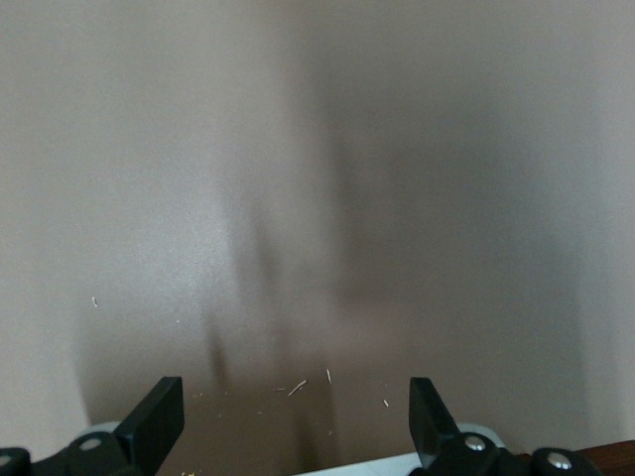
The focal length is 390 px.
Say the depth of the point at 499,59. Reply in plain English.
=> The camera depth at the point at 499,59 is 26cm.
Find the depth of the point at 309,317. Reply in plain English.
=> The z-distance from the camera to the point at 309,317 is 27cm.
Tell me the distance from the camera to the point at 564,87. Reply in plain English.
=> Looking through the camera, the point at 564,87 is about 26cm away.
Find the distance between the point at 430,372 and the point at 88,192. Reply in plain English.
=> A string stretched from the point at 430,372 to the point at 88,192 would measure 26cm.
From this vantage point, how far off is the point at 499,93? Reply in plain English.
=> The camera is separated from the point at 499,93 by 26cm.
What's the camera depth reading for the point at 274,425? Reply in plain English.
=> The point at 274,425 is at a depth of 27cm.
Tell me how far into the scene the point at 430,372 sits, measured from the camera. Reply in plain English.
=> The point at 430,372 sits 28cm from the camera.
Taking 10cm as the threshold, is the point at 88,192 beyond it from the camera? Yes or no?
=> Yes.
